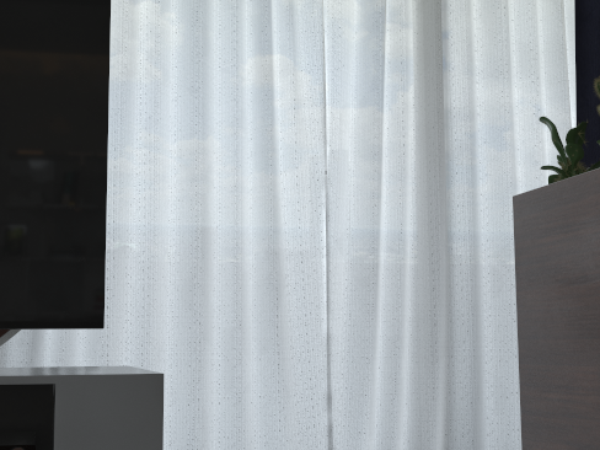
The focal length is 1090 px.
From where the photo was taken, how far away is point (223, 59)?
3.70m

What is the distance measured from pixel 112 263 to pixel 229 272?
1.26 ft

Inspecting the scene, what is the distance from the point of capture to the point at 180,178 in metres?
3.62

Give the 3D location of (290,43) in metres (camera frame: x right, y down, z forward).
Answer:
(-0.03, -0.62, 3.71)

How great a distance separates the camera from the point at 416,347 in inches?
147

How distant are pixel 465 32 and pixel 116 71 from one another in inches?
49.3

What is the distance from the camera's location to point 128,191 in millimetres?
3558

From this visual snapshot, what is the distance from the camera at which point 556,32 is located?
12.9ft

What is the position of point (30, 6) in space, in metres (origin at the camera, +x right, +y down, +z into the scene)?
(-0.55, -0.45, 2.22)

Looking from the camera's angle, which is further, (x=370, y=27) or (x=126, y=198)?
(x=370, y=27)

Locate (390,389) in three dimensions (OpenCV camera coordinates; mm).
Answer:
(304, 550, 3674)

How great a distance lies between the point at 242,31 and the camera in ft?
12.2

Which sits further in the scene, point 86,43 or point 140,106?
point 140,106

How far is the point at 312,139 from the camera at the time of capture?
372 centimetres

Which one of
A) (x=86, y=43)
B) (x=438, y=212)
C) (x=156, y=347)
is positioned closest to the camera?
(x=86, y=43)

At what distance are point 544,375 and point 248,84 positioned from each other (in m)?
1.47

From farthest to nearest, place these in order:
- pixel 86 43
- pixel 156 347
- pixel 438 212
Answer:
pixel 438 212 → pixel 156 347 → pixel 86 43

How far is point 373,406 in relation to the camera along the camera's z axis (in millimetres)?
3657

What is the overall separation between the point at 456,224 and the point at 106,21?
1.88 m

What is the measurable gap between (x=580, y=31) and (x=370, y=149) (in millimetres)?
929

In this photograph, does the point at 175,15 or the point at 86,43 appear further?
the point at 175,15

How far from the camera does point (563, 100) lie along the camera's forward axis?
12.8 feet

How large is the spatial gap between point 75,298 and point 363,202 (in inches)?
66.6
